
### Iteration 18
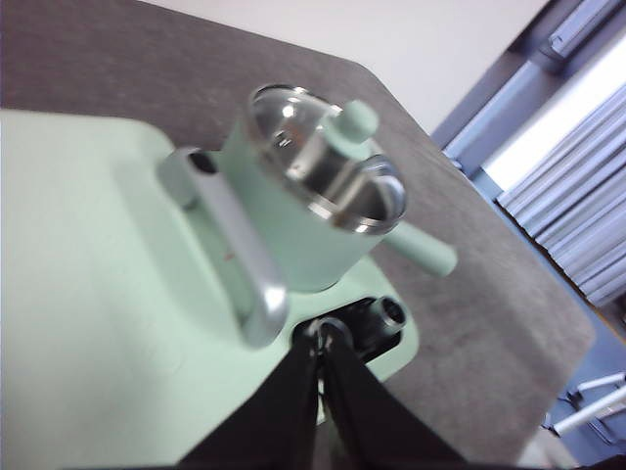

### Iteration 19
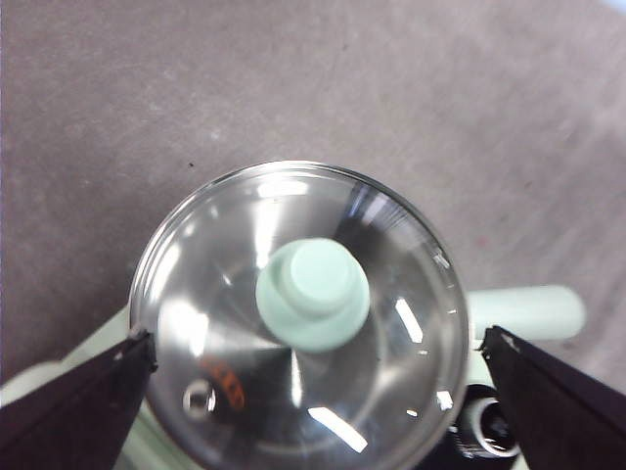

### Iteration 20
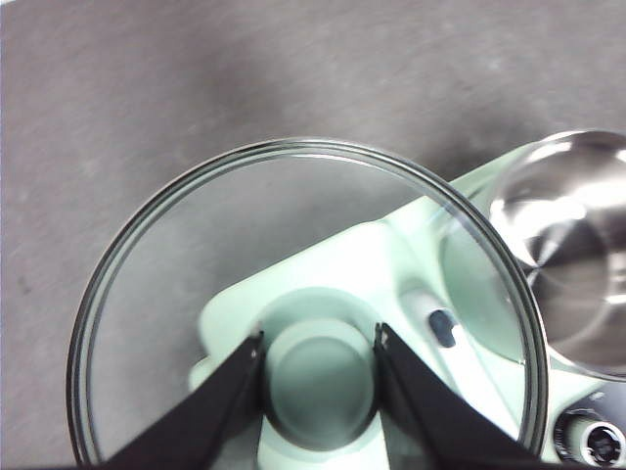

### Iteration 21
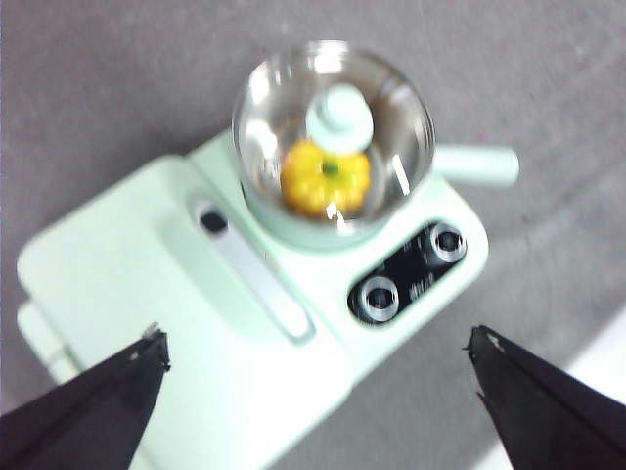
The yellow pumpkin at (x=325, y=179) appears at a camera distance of 0.341 m.
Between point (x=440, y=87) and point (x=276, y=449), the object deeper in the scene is point (x=440, y=87).
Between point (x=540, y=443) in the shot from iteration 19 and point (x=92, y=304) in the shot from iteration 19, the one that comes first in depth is point (x=540, y=443) in the shot from iteration 19.
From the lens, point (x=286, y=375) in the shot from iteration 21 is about 0.346 m away.
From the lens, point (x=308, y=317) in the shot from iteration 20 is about 0.113 m away.
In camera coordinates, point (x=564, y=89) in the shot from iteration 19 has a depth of 0.510 m.
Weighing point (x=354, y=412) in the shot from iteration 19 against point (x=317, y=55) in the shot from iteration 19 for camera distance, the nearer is point (x=354, y=412) in the shot from iteration 19.
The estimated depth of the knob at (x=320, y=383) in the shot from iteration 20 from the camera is 0.106 m.
